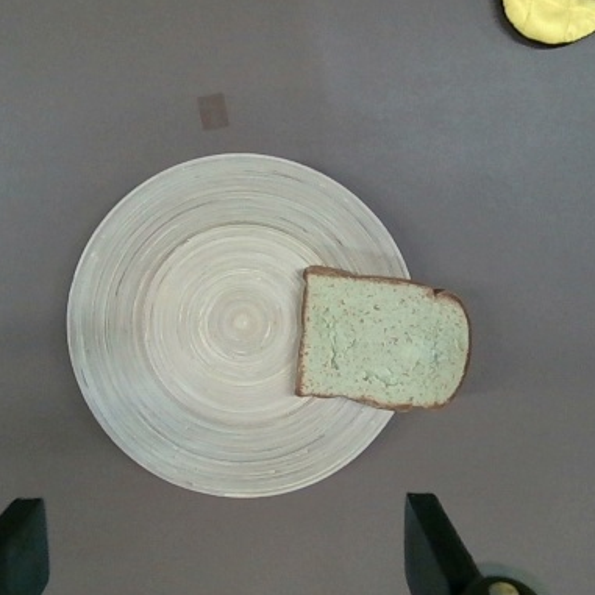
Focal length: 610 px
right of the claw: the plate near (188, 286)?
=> no
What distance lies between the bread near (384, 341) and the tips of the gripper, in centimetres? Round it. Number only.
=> 36
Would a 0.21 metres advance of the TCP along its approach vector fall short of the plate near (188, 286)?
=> yes
